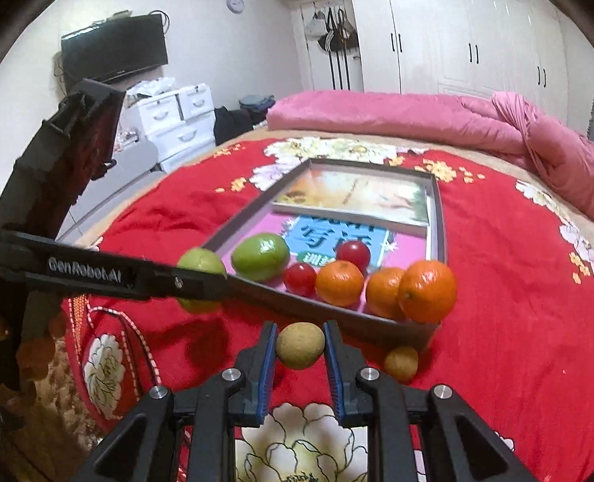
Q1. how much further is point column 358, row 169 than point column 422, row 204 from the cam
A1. ~10.0 centimetres

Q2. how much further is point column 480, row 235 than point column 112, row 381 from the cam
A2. ~8.2 centimetres

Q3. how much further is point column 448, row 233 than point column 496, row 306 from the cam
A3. ~9.3 centimetres

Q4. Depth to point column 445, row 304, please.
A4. ~12.1 centimetres

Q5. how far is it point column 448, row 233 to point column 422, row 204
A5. ~6.3 centimetres

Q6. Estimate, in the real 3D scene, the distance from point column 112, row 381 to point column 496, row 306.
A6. ~37.6 centimetres

